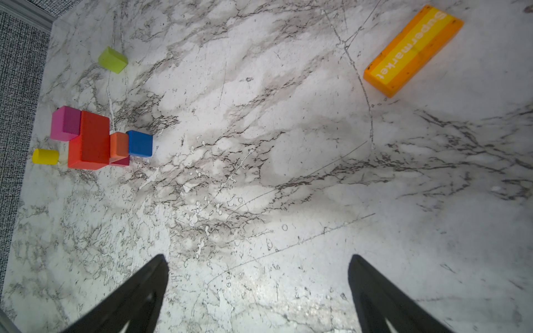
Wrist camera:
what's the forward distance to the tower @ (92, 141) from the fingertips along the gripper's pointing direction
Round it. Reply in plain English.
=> The tower @ (92, 141) lies ahead of the gripper tips, along the gripper axis, by 15 cm.
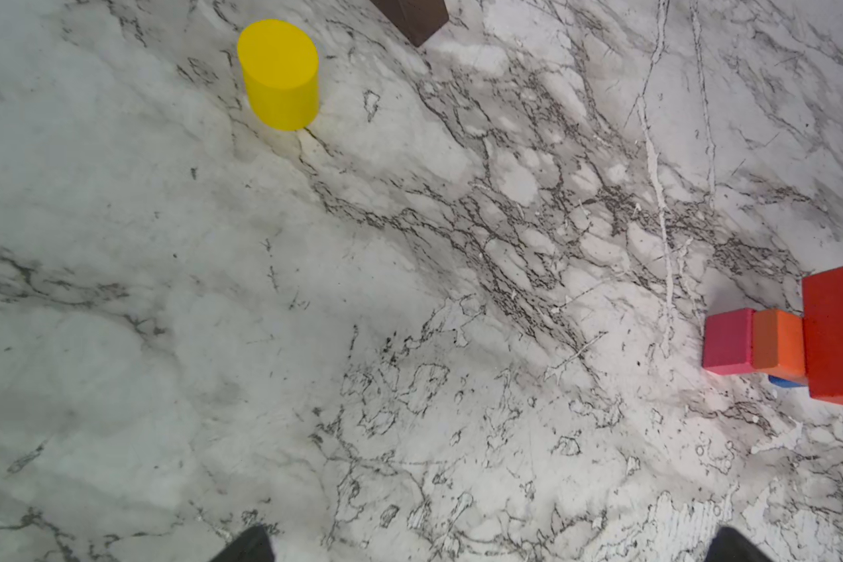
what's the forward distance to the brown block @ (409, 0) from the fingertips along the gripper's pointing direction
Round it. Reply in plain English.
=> The brown block @ (409, 0) lies ahead of the gripper tips, along the gripper axis, by 20 cm.
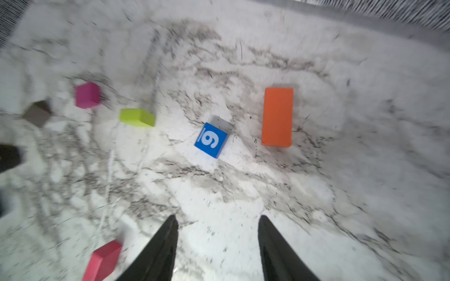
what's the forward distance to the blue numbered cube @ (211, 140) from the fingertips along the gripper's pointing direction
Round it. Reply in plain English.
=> The blue numbered cube @ (211, 140) lies ahead of the gripper tips, along the gripper axis, by 10 cm.
